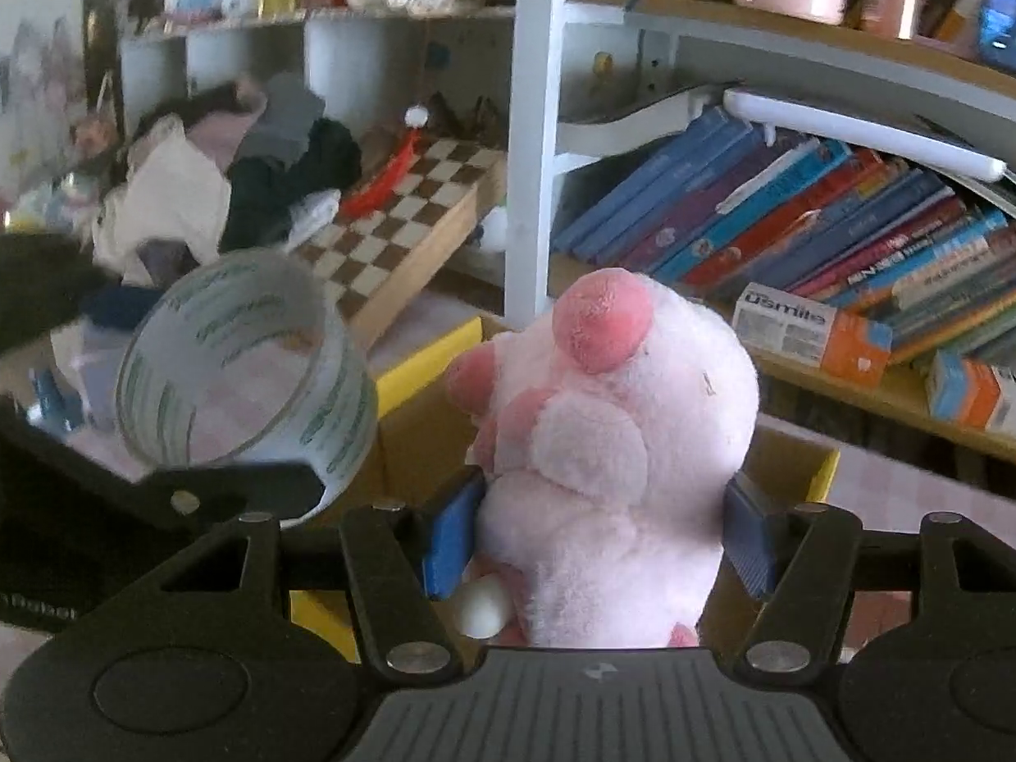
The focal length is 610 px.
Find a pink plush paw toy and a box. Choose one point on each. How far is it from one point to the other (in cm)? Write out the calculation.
Pink plush paw toy: at (615, 415), depth ≈ 11.5 cm
Box: at (811, 333), depth ≈ 51.2 cm
Difference across the image ≈ 18.3 cm
Depth difference = 51.2 - 11.5 = 39.7 cm
Distance = √(difference across the image² + depth difference²) = √(18.3² + 39.7²) = 43.7 cm
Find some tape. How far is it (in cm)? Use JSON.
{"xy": [246, 303], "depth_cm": 19.1}
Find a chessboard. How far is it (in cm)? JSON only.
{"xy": [373, 263], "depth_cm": 53.6}
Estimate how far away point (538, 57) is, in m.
0.489
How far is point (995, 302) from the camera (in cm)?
46.2
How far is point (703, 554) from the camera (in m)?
0.121
